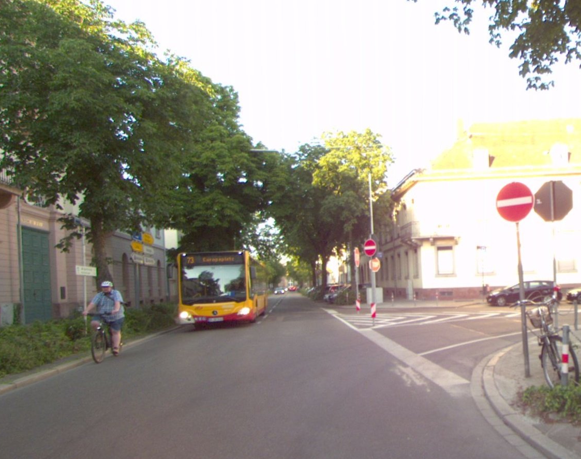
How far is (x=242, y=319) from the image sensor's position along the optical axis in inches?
738

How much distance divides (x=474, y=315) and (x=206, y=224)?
2126 cm

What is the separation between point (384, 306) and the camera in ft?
98.4

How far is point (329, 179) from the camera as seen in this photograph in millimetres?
33390

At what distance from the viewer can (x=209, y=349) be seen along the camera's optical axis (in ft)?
45.3

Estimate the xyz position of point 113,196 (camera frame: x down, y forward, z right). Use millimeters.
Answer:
(-844, 16414, -4720)

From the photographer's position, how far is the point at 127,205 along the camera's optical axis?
54.6 feet

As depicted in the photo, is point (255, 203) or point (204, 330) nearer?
point (204, 330)

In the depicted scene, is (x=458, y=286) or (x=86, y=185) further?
(x=458, y=286)

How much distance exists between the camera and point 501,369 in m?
7.34

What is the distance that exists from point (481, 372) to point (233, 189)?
27.7m

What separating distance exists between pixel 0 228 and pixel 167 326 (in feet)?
23.7

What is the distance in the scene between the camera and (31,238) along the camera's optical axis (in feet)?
90.2

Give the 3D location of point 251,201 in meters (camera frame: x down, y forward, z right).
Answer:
(-1.78, 34.67, -2.01)

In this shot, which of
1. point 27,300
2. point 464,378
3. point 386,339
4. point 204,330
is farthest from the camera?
point 27,300

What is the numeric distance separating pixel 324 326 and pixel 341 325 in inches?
24.3

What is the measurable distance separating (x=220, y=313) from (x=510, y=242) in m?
19.7

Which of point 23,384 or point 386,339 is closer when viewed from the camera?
point 23,384

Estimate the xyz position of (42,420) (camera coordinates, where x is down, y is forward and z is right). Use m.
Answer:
(2.63, 7.49, -3.12)

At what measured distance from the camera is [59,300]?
28.9 metres

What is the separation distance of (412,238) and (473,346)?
68.1 ft

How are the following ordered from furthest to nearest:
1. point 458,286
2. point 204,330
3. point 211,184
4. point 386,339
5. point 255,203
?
point 255,203
point 211,184
point 458,286
point 204,330
point 386,339

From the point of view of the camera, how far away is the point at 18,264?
24506 millimetres
